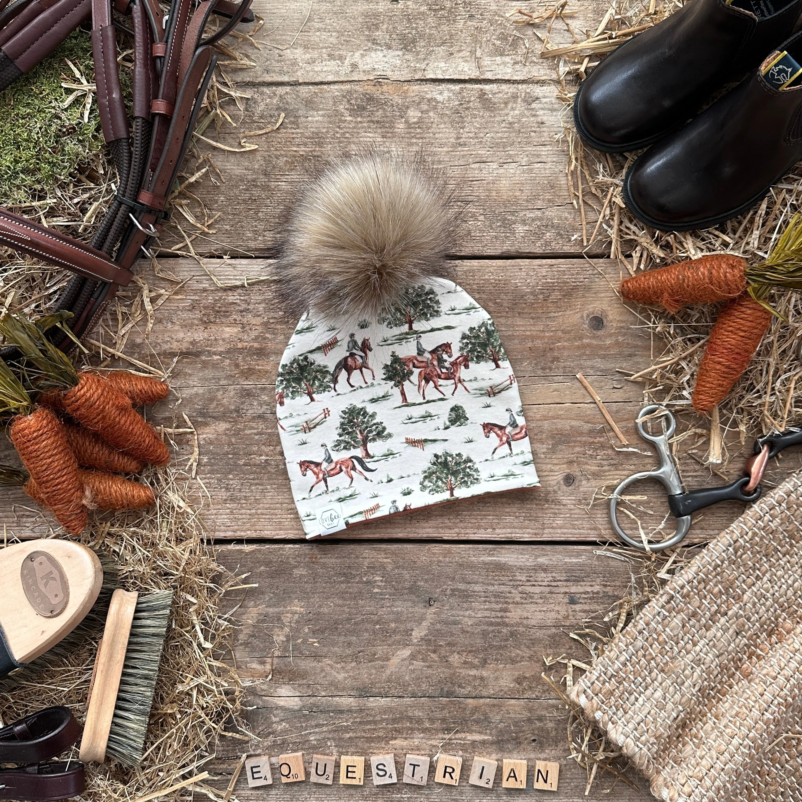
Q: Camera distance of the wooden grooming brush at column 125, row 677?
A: approx. 0.622 m
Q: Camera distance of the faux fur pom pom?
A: approx. 0.591 m
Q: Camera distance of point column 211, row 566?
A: approx. 0.646 m
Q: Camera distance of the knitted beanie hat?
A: approx. 0.642 m
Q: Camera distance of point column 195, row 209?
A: approx. 0.641 m
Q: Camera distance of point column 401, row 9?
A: approx. 0.638 m
